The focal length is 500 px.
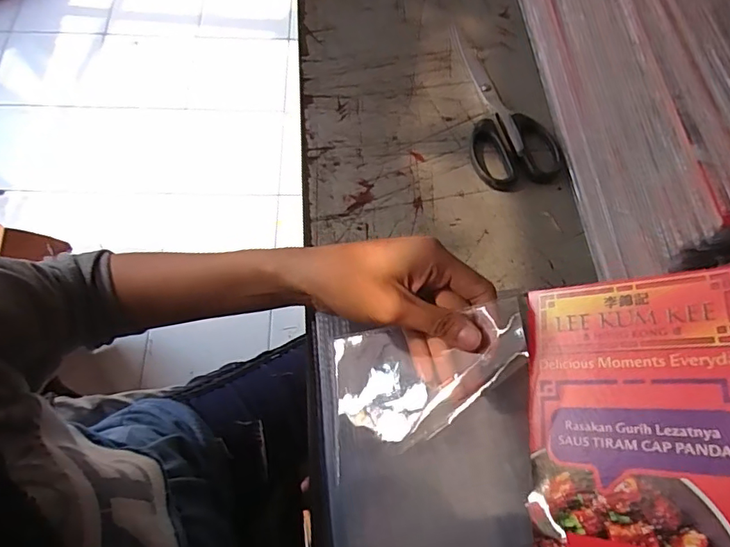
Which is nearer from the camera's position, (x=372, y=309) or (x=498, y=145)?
(x=372, y=309)

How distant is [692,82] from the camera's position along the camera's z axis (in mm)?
294

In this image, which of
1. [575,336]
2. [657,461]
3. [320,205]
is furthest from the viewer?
[320,205]

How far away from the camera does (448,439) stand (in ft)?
1.09

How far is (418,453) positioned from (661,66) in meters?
0.29

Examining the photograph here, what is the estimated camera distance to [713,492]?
21.7 centimetres

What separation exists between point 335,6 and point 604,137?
29.6 cm

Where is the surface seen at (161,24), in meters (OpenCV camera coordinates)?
(-0.648, -0.792, 1.560)

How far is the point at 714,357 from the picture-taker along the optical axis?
0.23m

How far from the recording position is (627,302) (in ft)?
0.86

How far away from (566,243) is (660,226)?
92 millimetres

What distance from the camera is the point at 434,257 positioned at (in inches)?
10.95

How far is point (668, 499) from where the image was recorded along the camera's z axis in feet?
0.74

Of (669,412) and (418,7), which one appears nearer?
(669,412)

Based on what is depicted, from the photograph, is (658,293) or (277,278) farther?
(277,278)

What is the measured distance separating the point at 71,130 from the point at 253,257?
5.018 ft

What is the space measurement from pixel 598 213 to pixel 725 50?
0.14m

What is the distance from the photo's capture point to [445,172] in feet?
1.42

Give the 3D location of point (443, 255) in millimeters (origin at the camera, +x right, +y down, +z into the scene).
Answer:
(44, -10, 281)

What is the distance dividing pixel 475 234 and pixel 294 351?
0.986 feet

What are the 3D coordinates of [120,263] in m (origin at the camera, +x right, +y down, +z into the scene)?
(-0.180, -0.007, 0.363)

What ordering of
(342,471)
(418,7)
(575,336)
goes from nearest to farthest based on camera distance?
1. (575,336)
2. (342,471)
3. (418,7)

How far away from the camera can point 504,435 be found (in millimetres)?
314
